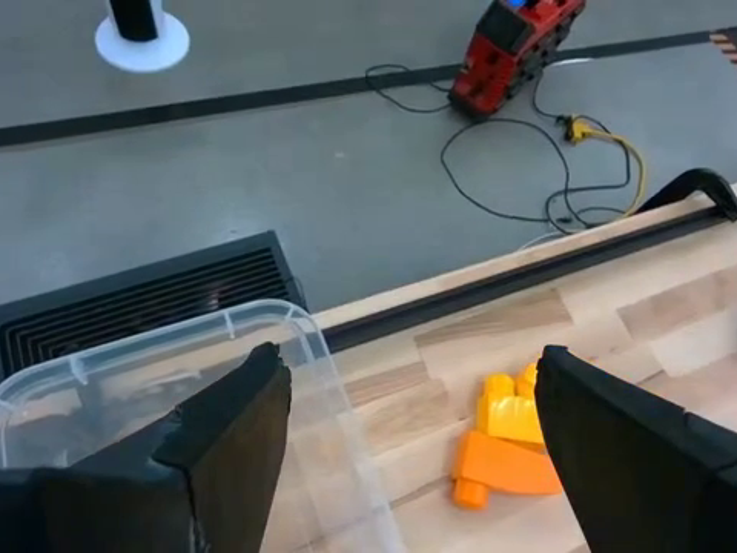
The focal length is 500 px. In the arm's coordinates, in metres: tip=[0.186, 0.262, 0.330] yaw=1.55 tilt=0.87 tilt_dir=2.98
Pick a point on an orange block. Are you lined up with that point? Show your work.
Orange block: at (496, 466)
Going straight down, the gripper lands at: (315, 504)
Offset right in the picture ~ 0.144 m
Offset up in the picture ~ 0.029 m
Picture right, in the arm's axes = (cos(yaw), sin(yaw)) = (cos(1.55), sin(1.55)) = (0.021, 1.000)
Picture up, in the arm's axes = (-sin(yaw), cos(yaw)) = (-1.000, 0.021)
Move = offset right * picture right + offset up * picture up = 0.144 * (0.021, 1.000) + 0.029 * (-1.000, 0.021) = (-0.026, 0.145) m
Target = tip + move = (0.186, 0.262) + (-0.026, 0.145) = (0.160, 0.407) m
Distance to move = sqrt((-0.026)**2 + 0.145**2) = 0.147 m
Lined up (within 0.02 m)? 0.147 >= 0.02, so no
